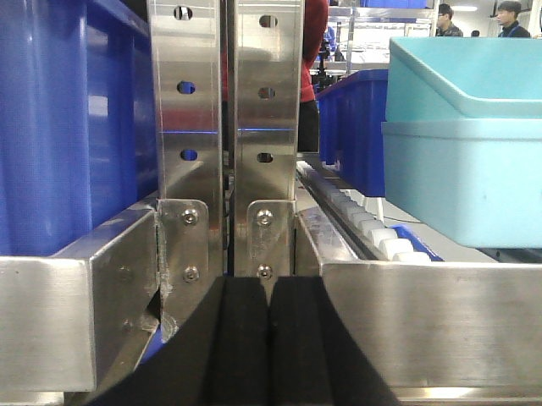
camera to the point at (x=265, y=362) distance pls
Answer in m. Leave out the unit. 0.080
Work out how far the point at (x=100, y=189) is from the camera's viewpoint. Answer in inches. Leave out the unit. 11.6
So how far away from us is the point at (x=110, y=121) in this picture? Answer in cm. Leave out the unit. 31.4
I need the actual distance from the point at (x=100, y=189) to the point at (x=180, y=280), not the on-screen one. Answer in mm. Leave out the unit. 97
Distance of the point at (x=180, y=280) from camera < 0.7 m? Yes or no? Yes
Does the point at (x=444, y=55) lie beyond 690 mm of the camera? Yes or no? No
